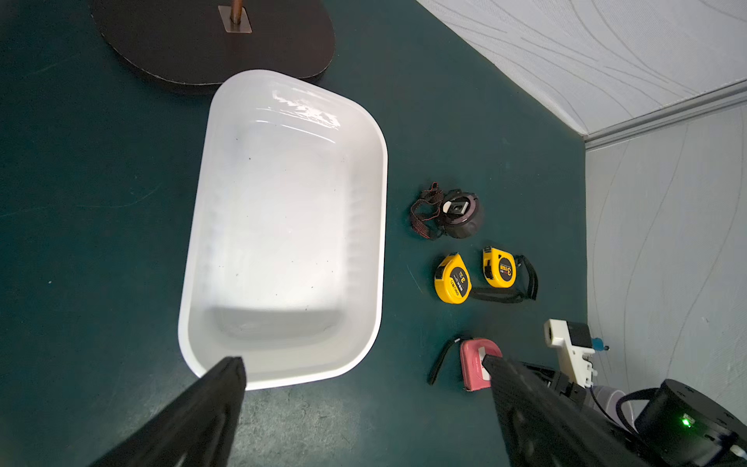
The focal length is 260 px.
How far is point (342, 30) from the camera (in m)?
0.339
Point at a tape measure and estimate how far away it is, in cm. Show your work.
Pixel: (452, 283)
Edge pixels: (485, 248), (486, 300)
Size in pixels = √((486 - 485)² + (300 - 248)²) = 52 px
Actual size ≈ 7.7 cm
Distance = focal length × actual size / size in pixels = 260 × 7.7 / 52 = 38.5 cm
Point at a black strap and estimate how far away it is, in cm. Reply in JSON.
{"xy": [504, 295], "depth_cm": 42.8}
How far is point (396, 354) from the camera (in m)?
0.327
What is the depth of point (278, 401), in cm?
25.9
